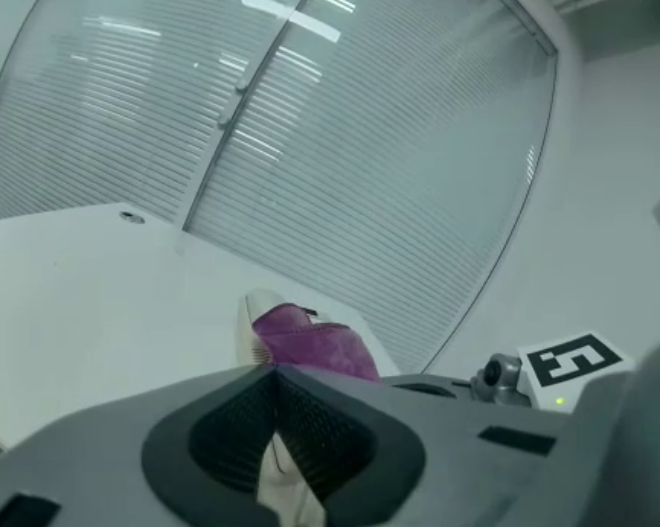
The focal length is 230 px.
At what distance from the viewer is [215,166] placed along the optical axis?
558mm

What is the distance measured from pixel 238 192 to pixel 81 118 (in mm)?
592

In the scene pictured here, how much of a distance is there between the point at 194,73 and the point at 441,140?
78.0 centimetres

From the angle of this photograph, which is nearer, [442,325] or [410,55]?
[410,55]

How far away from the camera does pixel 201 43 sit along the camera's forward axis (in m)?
0.420

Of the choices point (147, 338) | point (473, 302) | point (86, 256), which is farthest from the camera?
point (473, 302)

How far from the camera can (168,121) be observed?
1.533 ft

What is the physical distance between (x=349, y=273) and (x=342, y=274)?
25mm

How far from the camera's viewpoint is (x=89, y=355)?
0.446 feet

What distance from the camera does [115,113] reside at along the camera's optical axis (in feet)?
1.333

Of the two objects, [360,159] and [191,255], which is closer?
[191,255]

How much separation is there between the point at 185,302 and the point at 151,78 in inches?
26.04

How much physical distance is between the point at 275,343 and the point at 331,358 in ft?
0.135

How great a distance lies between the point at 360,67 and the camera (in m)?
0.565

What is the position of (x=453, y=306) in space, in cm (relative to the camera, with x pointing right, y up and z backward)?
(49.1, -17.2, -89.5)

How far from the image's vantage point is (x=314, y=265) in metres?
0.720

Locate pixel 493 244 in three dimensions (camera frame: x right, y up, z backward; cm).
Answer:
(64.4, 6.6, -85.1)

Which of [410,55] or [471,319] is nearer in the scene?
[410,55]

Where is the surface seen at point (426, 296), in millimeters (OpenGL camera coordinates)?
(354, -120, -847)

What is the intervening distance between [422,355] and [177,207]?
1.056 m

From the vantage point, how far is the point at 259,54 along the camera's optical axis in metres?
0.460

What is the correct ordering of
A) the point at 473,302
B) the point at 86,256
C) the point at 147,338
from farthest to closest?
the point at 473,302 > the point at 86,256 > the point at 147,338

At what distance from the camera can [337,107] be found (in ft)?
1.930
